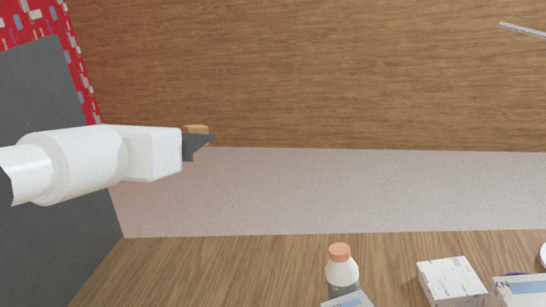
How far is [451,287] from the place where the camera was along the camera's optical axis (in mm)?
702

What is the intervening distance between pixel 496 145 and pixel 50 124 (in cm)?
244.1

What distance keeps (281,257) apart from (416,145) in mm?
2118

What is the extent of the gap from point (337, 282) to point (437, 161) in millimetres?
2153

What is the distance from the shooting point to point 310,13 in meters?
2.689

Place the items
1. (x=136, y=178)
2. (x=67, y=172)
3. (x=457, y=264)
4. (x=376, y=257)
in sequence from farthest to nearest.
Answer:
(x=376, y=257) → (x=457, y=264) → (x=136, y=178) → (x=67, y=172)

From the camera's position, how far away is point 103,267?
930 millimetres

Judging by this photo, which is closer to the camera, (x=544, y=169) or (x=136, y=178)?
(x=136, y=178)

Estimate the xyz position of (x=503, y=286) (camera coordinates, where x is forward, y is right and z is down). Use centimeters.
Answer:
(47.5, 23.0, 13.3)

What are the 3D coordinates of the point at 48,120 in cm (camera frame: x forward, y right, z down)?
(81.8, -38.7, -5.7)

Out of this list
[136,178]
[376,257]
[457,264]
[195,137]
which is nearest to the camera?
[136,178]

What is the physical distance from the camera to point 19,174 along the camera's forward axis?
1.061 ft

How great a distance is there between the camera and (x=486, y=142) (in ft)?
8.706

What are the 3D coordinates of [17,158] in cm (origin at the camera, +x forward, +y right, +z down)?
(32.8, -17.6, 0.4)

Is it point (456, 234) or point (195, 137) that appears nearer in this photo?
point (195, 137)

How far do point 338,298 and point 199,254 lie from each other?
1.172 ft

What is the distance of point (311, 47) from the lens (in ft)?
9.102

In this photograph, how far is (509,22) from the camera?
235.7 cm

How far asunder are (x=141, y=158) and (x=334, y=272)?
36.3 cm

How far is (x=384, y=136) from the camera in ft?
9.359

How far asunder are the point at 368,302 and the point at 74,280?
0.538 m

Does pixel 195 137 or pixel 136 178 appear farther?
pixel 195 137

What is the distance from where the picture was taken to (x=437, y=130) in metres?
2.722
